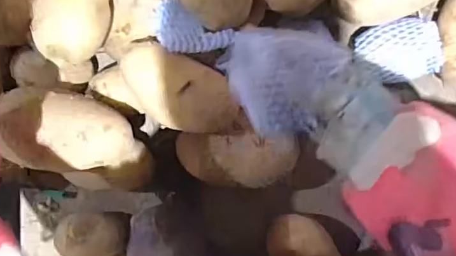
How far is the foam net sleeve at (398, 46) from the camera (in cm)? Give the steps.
Edge pixels: (352, 49), (443, 49)
True size ≈ 10.2 cm
Size in pixels = 443 - 352 = 91 px
Focal length ≈ 460 px
Depth = focal length · true size / size in pixels = 460 · 10.2 / 91 = 51.6 cm
